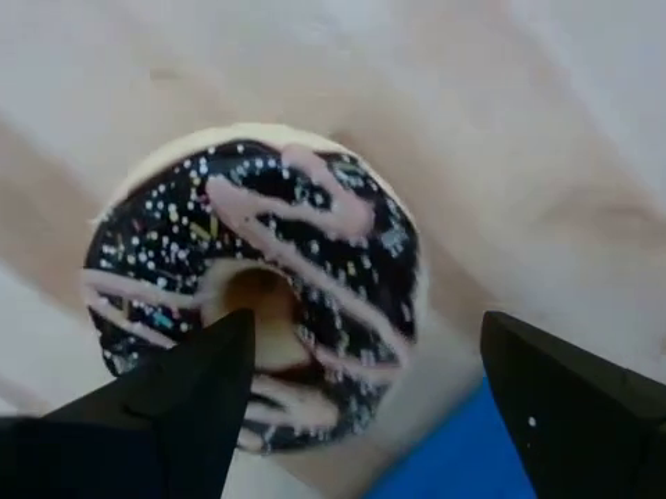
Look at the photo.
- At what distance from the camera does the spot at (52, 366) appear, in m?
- 0.161 m or so.
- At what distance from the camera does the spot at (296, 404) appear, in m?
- 0.111 m or so.
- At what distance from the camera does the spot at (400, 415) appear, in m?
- 0.184 m or so.
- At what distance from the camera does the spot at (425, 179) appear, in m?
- 0.157 m or so.
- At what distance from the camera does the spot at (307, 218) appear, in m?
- 0.095 m or so.
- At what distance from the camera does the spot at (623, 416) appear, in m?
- 0.062 m or so.
